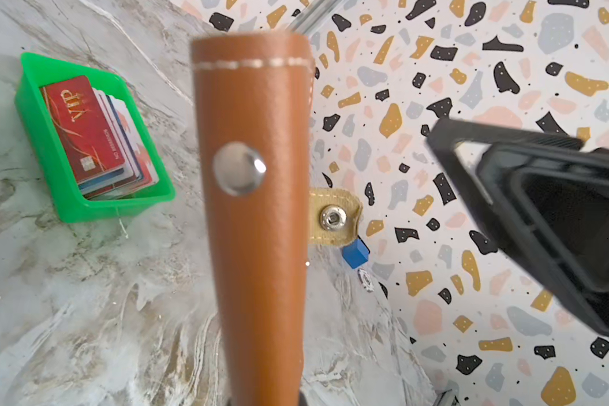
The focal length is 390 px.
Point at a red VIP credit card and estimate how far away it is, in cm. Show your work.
Pixel: (92, 146)
Endpoints: (66, 80), (103, 174)
Span in pixels = √((103 − 66)² + (174 − 80)²) = 101 px
Physical span ≈ 8.5 cm
Depth = focal length × physical span ÷ span in pixels = 390 × 8.5 ÷ 101 = 32.8 cm
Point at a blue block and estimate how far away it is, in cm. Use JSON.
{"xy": [354, 261], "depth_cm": 63.7}
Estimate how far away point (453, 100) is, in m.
0.716
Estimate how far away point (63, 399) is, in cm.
23.5
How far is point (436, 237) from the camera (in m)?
0.724
